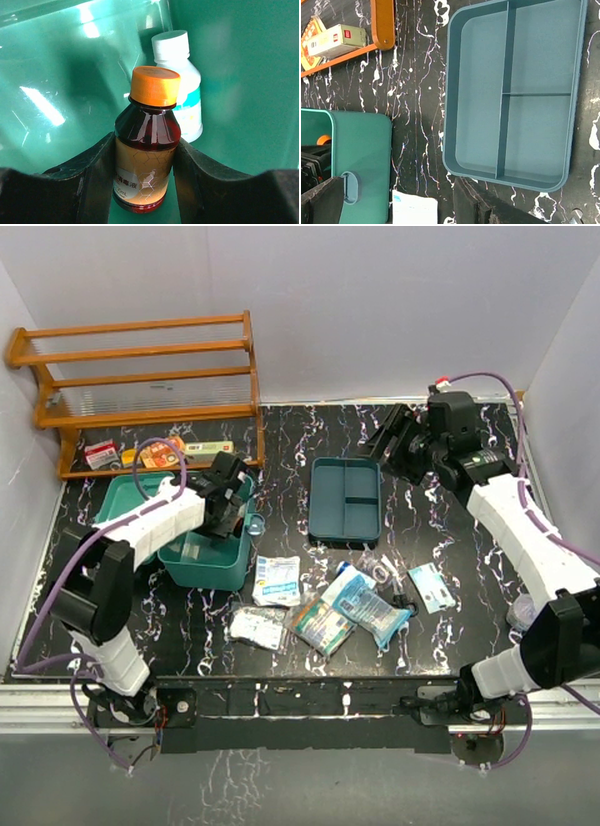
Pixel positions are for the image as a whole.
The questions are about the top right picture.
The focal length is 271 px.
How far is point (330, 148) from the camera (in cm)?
42.4
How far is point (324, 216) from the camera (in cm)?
11.3
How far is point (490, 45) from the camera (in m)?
0.345
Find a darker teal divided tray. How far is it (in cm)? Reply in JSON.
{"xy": [513, 86], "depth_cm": 33.2}
